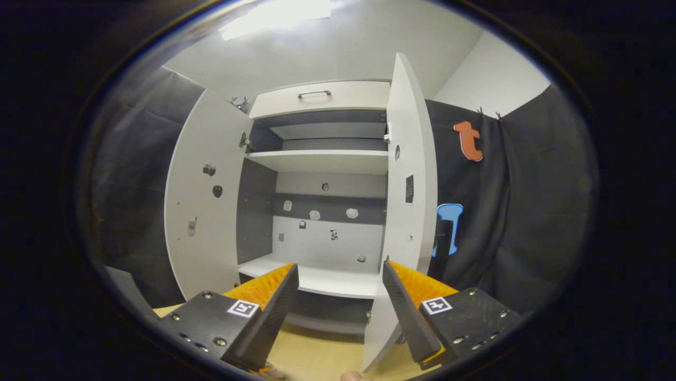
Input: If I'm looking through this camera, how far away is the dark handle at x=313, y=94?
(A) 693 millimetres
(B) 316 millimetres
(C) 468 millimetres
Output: C
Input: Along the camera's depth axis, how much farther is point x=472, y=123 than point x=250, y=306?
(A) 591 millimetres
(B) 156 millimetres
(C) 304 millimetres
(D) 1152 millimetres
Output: A
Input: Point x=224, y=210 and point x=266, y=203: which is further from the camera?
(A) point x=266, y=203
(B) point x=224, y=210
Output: A
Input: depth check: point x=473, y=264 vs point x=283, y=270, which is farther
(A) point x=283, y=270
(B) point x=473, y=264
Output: B
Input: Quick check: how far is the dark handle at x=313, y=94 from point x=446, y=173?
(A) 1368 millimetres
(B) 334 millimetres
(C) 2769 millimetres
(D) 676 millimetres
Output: D
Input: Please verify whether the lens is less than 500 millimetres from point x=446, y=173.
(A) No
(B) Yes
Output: A
